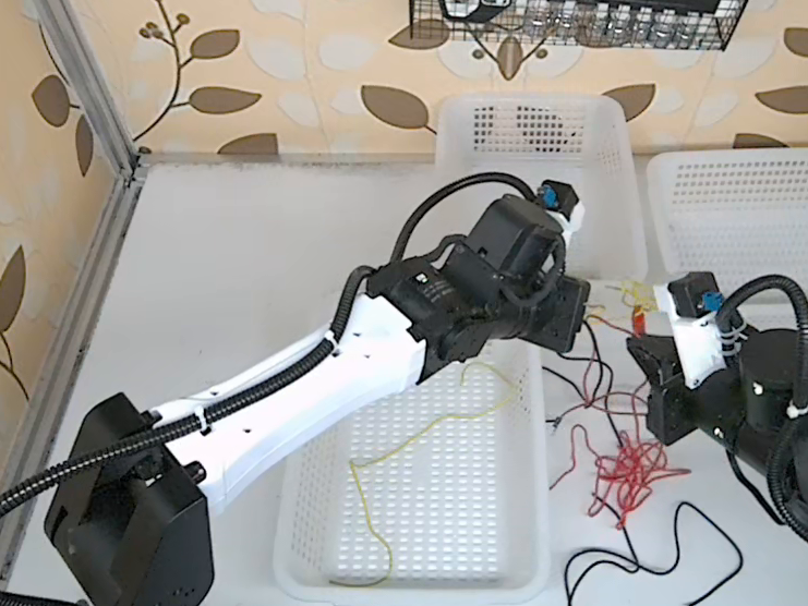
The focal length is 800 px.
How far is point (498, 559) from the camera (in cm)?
85.3
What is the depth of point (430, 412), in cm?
96.1
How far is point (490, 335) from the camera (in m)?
0.611
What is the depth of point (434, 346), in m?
0.557
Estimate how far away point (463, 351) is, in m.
0.591
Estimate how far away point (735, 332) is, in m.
0.633
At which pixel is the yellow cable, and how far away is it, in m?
(493, 409), 0.949 m
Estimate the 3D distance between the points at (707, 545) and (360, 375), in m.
0.533
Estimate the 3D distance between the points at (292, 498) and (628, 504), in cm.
36.3
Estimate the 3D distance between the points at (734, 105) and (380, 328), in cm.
82.8
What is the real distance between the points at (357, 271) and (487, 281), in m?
0.101
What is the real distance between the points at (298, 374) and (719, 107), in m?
0.886
